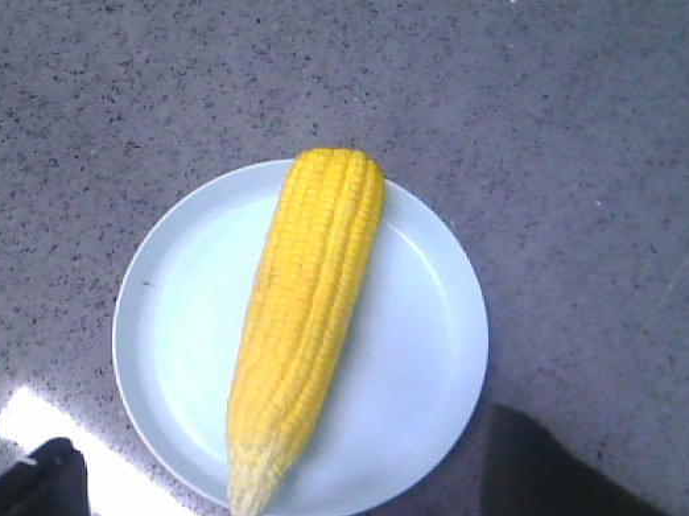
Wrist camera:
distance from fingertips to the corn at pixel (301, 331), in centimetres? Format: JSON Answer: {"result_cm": 17.5}
